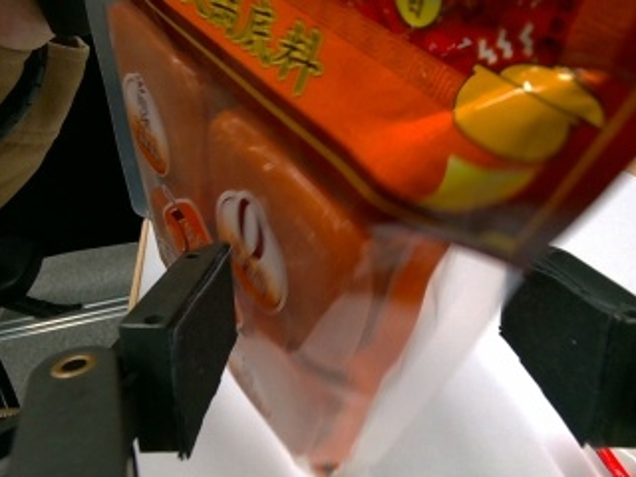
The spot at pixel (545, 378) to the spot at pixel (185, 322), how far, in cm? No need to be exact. About 7 centimetres apart.
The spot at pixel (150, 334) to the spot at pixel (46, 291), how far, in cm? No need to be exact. About 159 centimetres apart.
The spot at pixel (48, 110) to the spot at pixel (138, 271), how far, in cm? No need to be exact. About 16 centimetres apart.
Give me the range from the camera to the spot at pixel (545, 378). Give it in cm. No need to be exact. 9 centimetres.
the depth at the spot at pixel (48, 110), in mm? Somewhere near 268 millimetres.
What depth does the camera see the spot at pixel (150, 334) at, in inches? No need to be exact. That's 3 inches.
